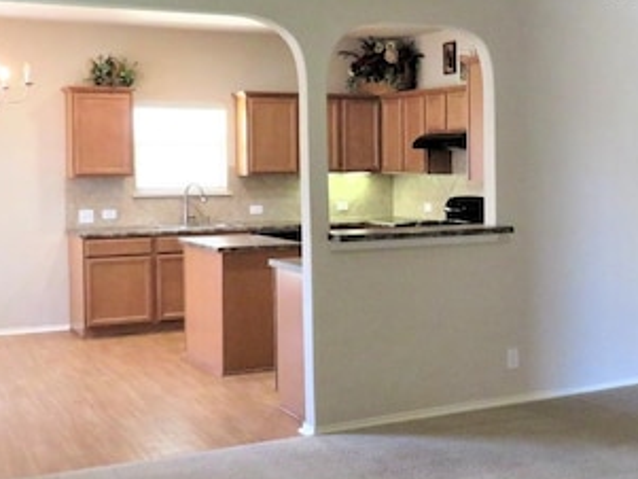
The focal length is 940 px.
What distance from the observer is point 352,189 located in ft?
31.5

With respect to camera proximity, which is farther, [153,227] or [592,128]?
[153,227]

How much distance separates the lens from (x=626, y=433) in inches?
191

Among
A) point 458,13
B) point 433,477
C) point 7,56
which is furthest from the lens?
point 7,56

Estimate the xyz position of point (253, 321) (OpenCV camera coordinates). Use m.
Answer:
(-0.45, 0.56, 6.61)

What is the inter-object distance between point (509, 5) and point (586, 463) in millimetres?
2661

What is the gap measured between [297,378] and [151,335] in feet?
10.5

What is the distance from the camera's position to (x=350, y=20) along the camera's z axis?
5.05 meters

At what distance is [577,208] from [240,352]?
8.22ft

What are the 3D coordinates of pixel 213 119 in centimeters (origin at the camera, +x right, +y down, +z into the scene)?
(-102, -117, 914)

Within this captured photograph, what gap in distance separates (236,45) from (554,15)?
424 cm

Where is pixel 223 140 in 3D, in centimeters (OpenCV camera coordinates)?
(-92, -97, 919)

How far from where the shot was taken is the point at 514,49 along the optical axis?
546cm

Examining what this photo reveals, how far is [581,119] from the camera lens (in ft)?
18.7

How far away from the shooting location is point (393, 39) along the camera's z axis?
913 centimetres

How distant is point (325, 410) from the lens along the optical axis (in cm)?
506

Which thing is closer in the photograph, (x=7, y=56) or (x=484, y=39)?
(x=484, y=39)

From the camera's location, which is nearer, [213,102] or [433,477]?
[433,477]

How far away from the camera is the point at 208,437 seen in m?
5.09

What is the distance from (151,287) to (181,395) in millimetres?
2411

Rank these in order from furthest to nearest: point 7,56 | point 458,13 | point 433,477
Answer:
1. point 7,56
2. point 458,13
3. point 433,477

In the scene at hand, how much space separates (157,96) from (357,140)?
194cm

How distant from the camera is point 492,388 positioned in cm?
552
